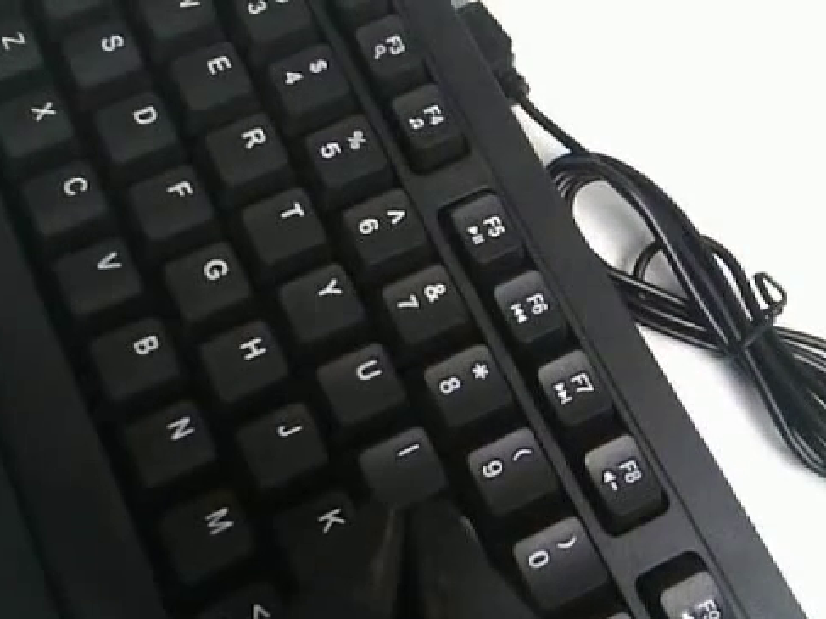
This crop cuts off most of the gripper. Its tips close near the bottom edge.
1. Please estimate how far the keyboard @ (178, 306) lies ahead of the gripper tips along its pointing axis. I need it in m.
~0.060 m
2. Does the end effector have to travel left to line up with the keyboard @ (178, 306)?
Yes
